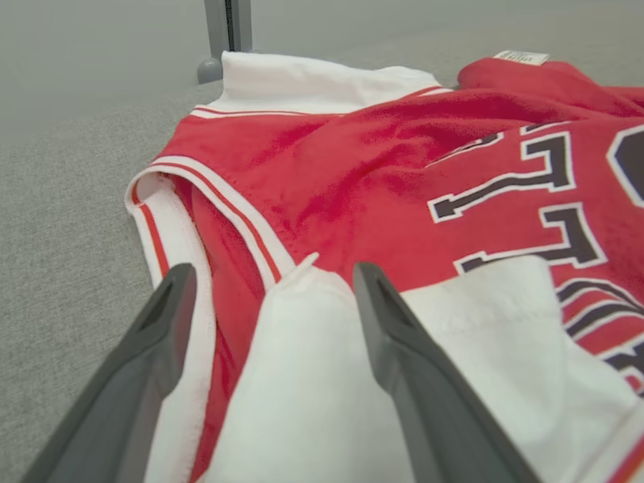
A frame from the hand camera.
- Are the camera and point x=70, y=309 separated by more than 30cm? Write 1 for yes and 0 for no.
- 0
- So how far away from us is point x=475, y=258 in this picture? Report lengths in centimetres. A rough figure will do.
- Roughly 15cm from the viewpoint.
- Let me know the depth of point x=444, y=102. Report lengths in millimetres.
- Roughly 208mm from the viewpoint.
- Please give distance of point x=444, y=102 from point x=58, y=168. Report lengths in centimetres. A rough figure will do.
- ~21cm
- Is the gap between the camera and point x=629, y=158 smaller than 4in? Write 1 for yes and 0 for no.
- 0
